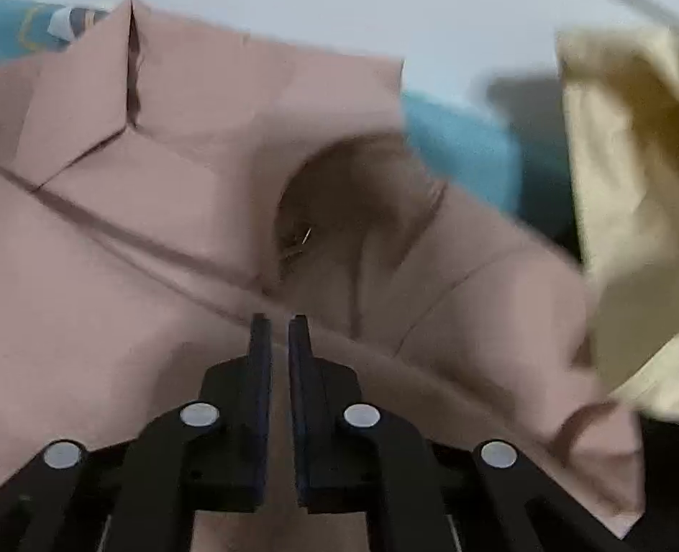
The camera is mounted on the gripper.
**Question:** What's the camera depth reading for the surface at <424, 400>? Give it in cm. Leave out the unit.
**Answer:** 12.7

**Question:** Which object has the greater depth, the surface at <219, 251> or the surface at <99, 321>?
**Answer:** surface at <219, 251>

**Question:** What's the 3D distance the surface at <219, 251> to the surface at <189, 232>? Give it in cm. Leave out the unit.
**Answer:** 1.8

